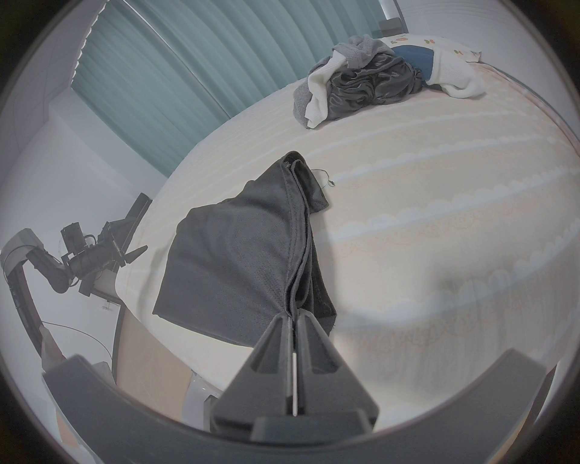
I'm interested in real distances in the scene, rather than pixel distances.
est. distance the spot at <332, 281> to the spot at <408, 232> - 0.08 m
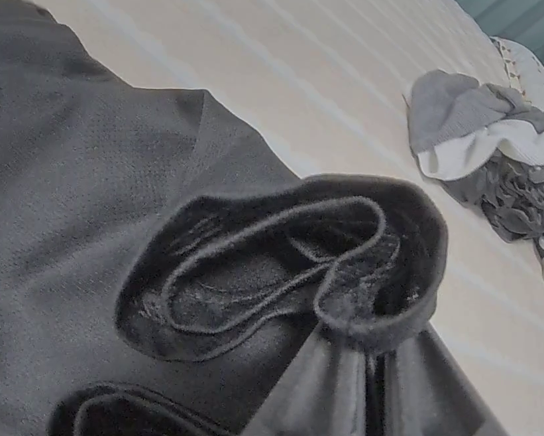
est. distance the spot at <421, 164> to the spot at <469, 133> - 0.07 m
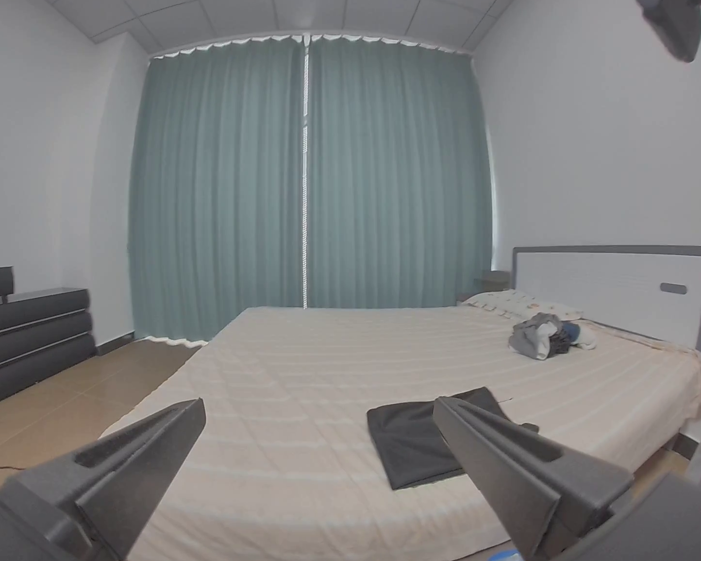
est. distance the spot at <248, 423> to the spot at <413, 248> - 1.89 m
